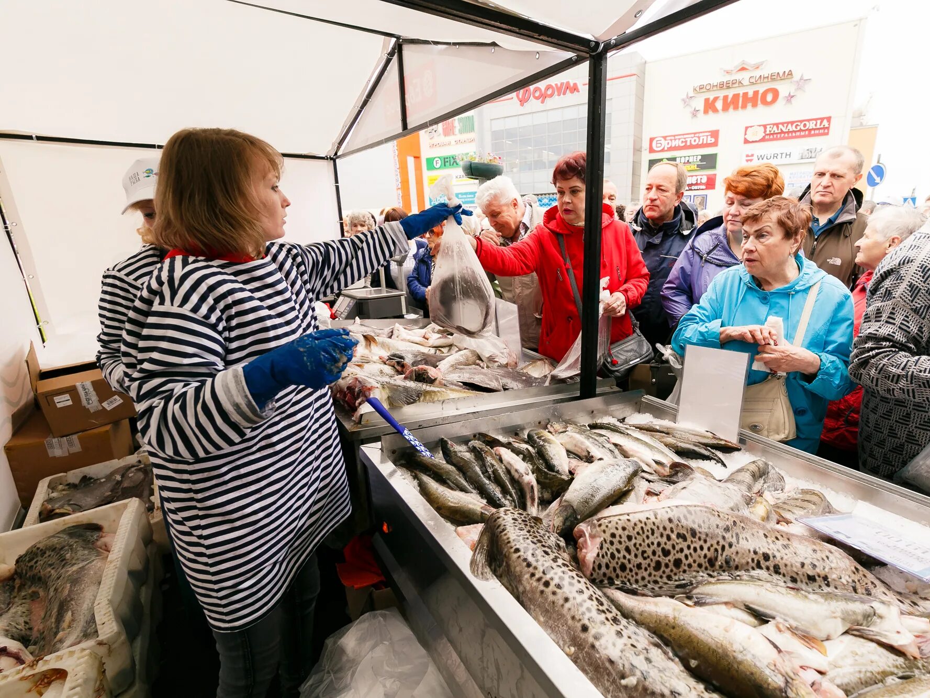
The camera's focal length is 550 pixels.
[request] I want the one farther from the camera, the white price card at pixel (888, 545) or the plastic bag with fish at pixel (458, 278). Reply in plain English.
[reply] The plastic bag with fish is farther.
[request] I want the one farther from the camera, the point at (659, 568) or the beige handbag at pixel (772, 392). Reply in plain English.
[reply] The beige handbag at pixel (772, 392) is farther.
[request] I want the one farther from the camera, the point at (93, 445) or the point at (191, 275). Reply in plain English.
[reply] The point at (93, 445) is farther.
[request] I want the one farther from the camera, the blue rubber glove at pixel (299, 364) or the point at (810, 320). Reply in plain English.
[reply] The point at (810, 320) is farther.
